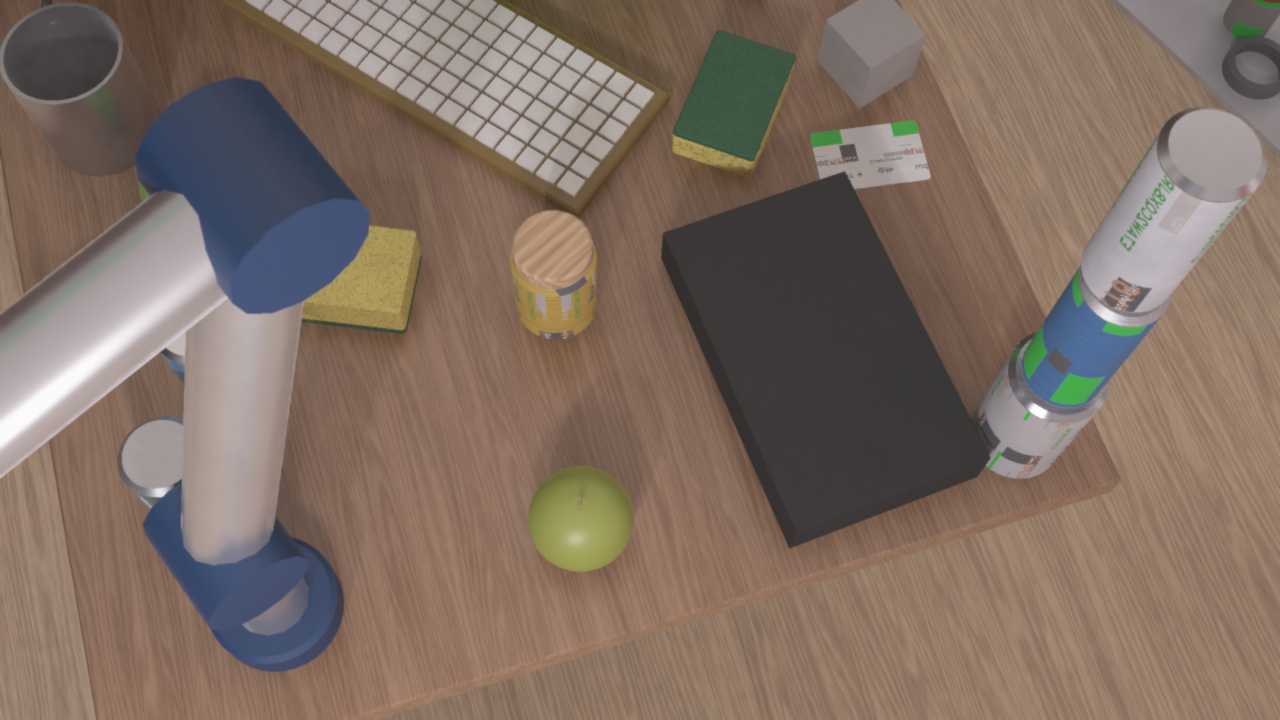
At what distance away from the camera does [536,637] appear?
3.282 ft

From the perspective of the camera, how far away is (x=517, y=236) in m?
1.009

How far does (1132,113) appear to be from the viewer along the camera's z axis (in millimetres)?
2247

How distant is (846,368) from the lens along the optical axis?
1035 millimetres

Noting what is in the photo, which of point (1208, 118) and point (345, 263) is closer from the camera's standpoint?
point (345, 263)

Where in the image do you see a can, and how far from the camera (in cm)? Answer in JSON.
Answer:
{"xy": [1082, 345], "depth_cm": 85.8}

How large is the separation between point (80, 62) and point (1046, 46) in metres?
1.594

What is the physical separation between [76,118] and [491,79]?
309mm

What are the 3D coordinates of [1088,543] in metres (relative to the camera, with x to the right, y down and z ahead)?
(0.604, 0.247, 1.980)

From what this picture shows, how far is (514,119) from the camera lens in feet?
3.741

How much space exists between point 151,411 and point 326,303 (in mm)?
149

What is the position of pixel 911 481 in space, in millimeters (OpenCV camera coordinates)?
(185, 83, 1003)

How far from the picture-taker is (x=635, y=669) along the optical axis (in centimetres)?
190.3

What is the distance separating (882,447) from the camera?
3.321 feet

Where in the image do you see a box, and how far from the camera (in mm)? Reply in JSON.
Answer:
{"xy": [821, 358], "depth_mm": 1038}

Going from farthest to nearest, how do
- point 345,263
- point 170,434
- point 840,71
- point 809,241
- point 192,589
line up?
point 840,71, point 809,241, point 170,434, point 192,589, point 345,263

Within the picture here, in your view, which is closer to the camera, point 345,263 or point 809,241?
point 345,263

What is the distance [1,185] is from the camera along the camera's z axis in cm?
216.3

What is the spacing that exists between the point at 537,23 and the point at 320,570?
474 mm
